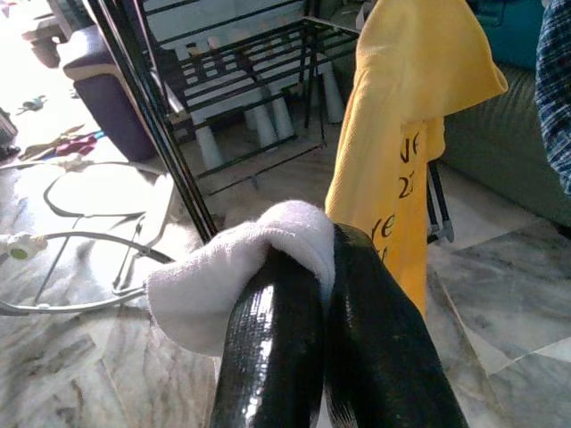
Can you see whether the spot at pixel (x=64, y=329) or the point at (x=222, y=285) is farther from the camera?
Answer:
Of the spot at pixel (x=64, y=329) and the point at (x=222, y=285), the more distant from the viewpoint is the spot at pixel (x=64, y=329).
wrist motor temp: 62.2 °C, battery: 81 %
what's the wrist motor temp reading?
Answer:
62.2 °C
How far is the point at (x=222, y=285) from the spot at pixel (x=326, y=29) (millimetres)?
Answer:
A straight line from the point at (x=222, y=285) to the spot at pixel (x=326, y=29) would be 1080mm long.
Which has the lower depth value, the spot at pixel (x=448, y=362) or the spot at pixel (x=545, y=257)?
Answer:
Between the spot at pixel (x=448, y=362) and the spot at pixel (x=545, y=257), the one closer to the camera is the spot at pixel (x=448, y=362).
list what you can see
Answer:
Black gripper fingers, a white cloth, a yellow cloth with lettering, a black metal rack, white tubing and a marble-look floor.
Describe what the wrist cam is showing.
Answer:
A black gripper holds a small white cloth above a marble-look floor, with a yellow cloth with dark lettering hanging by a black metal rack.
Which sits in front relative to the camera, the spot at pixel (x=326, y=29) or the spot at pixel (x=184, y=276)?
Answer:
Of the spot at pixel (x=326, y=29) and the spot at pixel (x=184, y=276), the lower depth value goes to the spot at pixel (x=184, y=276).
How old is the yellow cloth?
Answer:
Can't tell its age from a photo.
